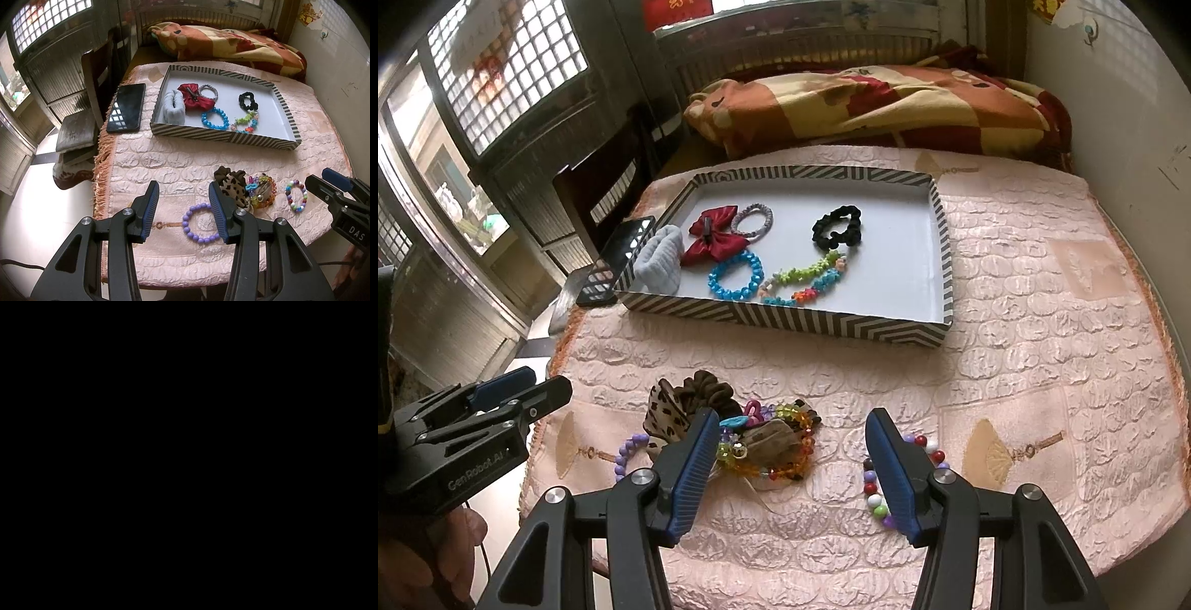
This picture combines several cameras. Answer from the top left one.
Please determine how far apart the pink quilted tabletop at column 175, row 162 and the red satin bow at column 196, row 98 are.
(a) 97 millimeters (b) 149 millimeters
b
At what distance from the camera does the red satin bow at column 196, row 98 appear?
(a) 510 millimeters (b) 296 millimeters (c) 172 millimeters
b
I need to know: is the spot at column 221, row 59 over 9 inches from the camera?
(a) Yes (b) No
a
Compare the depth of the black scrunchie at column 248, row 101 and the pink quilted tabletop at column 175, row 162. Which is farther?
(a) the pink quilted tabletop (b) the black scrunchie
b
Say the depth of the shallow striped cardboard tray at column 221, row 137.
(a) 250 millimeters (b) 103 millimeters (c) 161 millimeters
a
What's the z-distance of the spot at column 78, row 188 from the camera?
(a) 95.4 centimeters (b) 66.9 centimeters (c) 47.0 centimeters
a
